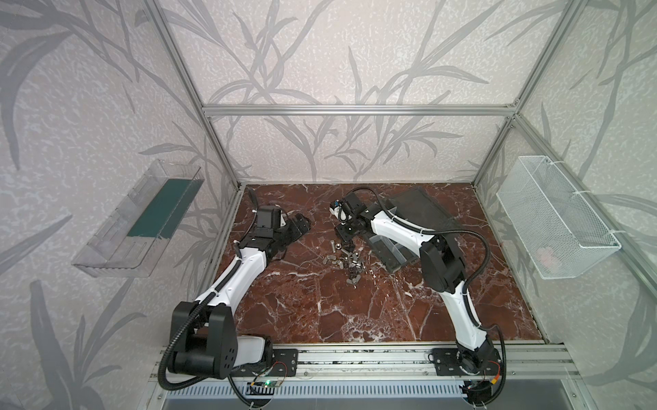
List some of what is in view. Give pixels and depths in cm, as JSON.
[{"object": "aluminium front rail", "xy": [311, 363], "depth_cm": 76.6}, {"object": "aluminium frame crossbar", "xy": [222, 109], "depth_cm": 96.2}, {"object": "white wire mesh basket", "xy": [561, 243], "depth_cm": 77.4}]
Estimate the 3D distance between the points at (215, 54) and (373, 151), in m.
0.69
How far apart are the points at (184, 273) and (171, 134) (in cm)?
48.3
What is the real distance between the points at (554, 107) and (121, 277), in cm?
136.7
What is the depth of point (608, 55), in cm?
65.2
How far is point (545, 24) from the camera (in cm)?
77.6
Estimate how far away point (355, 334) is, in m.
0.81
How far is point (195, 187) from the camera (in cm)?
75.2
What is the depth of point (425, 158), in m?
1.18
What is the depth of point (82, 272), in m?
0.55
